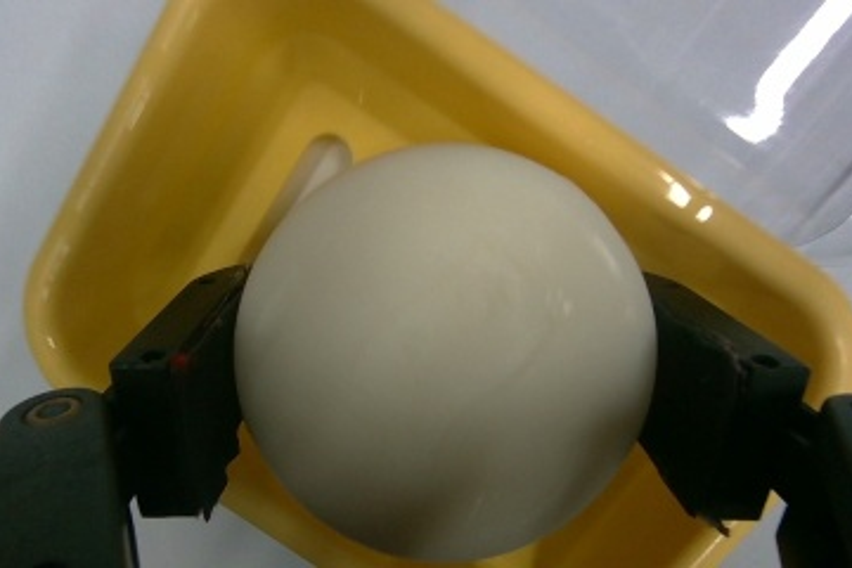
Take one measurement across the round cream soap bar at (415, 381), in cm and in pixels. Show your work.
Actual size: about 6.1 cm
Opposite edges: (298, 499), (592, 204)
Apparent size = sqrt((592 - 298)^2 + (499 - 204)^2) = 416 px
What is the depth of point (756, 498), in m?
0.070
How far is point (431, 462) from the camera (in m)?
0.071
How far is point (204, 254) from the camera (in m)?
0.125
